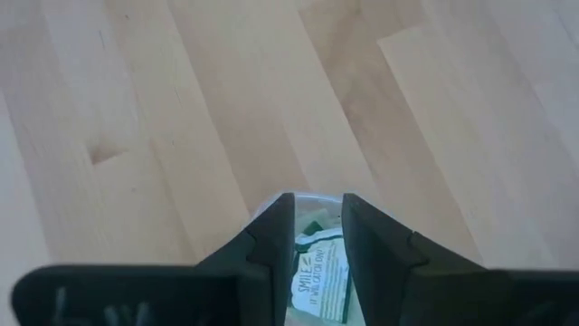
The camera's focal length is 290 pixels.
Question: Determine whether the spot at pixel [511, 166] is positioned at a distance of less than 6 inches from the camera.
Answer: no

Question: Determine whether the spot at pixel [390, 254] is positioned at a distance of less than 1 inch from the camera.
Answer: no

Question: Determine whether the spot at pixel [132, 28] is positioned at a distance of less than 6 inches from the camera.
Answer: no

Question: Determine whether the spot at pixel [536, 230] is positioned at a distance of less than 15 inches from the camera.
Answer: yes

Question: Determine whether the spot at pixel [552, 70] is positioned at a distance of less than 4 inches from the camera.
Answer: no

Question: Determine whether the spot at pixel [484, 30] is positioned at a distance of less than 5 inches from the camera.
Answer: no

